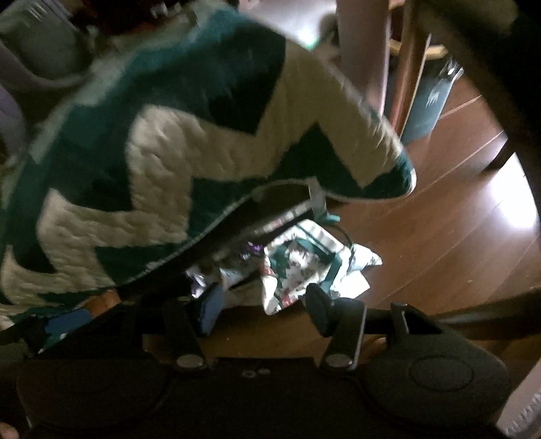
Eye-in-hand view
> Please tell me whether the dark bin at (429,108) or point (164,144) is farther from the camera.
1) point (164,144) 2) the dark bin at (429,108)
2) the dark bin at (429,108)
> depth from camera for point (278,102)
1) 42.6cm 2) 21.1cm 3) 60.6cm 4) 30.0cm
2) 21.1cm
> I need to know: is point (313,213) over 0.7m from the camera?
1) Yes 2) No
2) No
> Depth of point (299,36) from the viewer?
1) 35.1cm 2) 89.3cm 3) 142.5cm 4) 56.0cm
1) 35.1cm
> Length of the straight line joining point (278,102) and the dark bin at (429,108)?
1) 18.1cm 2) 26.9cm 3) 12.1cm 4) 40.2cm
4) 40.2cm
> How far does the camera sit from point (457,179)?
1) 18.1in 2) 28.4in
1) 18.1in
